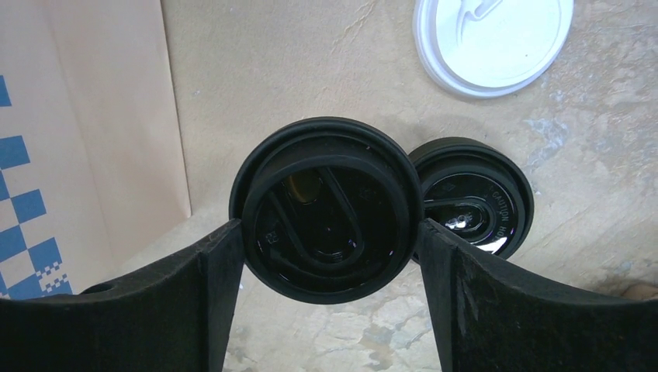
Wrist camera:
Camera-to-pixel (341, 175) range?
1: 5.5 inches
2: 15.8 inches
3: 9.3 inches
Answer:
1
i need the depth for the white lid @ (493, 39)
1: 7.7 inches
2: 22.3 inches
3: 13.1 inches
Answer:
1
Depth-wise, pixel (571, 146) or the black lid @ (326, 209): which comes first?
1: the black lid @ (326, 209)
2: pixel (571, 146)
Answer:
1
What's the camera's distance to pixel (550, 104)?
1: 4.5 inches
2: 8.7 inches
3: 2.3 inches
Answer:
2
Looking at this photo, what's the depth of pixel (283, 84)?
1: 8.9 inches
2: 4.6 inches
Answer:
1
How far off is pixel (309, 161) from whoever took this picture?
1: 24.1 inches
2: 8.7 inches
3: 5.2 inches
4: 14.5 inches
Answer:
3
